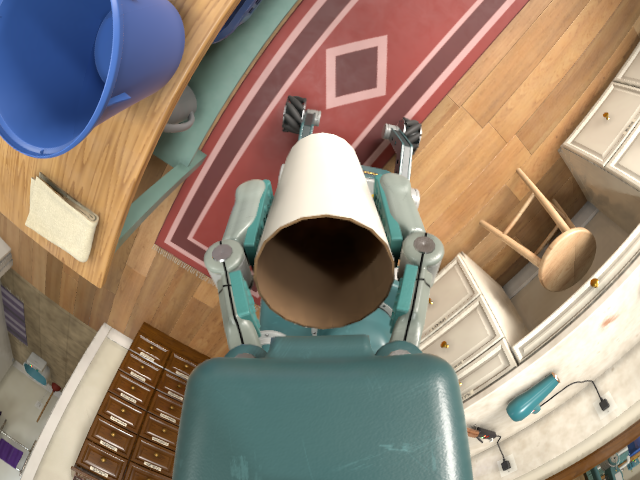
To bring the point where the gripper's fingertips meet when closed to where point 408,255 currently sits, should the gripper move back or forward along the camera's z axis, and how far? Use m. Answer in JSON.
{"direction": "back", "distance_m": 0.028}

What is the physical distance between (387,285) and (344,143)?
91 mm

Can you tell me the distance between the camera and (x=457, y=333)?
1.151 m

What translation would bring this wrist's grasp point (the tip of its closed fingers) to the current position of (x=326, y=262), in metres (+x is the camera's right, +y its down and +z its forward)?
(0.001, 0.022, 0.016)

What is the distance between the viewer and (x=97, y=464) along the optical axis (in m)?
0.990

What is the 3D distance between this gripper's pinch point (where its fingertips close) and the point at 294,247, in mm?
27

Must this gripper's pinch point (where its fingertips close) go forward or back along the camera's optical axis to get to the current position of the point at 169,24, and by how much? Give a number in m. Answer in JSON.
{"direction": "forward", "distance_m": 0.194}

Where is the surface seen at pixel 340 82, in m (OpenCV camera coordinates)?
(0.077, -0.592, 1.120)

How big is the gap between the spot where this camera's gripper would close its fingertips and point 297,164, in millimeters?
23

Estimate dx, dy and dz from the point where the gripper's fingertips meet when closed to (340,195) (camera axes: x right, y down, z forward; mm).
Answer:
(5, -1, -24)

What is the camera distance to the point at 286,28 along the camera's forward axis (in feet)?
3.323

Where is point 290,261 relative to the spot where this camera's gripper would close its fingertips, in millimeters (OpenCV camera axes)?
(-13, 21, 8)

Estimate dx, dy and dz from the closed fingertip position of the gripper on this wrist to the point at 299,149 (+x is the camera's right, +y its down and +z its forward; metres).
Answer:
(-0.011, -0.031, 0.031)

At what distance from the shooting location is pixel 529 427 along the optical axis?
40.46 inches

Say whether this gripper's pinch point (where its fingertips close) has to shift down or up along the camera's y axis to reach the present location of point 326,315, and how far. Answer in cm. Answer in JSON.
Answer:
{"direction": "down", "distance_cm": 3.8}

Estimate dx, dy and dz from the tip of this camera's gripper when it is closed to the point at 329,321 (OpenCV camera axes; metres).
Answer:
(0.002, 0.039, -0.014)

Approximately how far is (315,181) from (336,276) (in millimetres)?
41

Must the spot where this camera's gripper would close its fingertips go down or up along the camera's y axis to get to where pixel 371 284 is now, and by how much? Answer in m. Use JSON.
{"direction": "down", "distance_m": 0.027}

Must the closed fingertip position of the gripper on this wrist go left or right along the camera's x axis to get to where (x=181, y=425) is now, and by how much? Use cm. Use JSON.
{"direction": "left", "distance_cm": 2.8}

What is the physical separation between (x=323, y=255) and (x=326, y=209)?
0.057 meters
